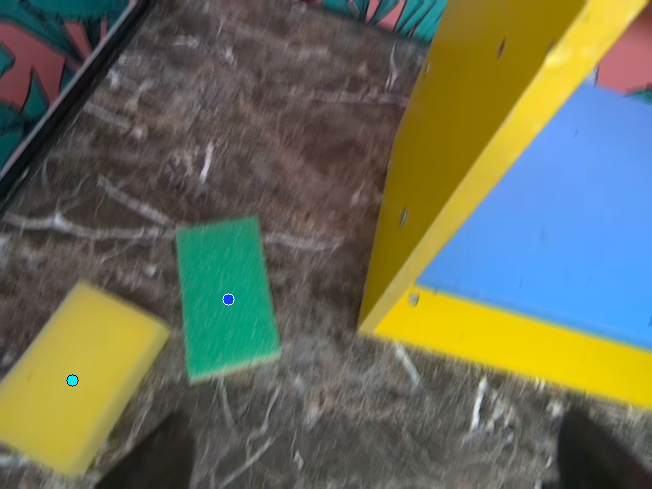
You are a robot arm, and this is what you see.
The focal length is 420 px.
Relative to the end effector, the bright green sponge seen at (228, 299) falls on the left.
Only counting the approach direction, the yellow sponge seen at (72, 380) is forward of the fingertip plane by 5.6 inches.
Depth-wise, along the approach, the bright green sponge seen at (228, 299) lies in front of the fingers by 8.1 inches.
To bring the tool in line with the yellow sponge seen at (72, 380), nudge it left.
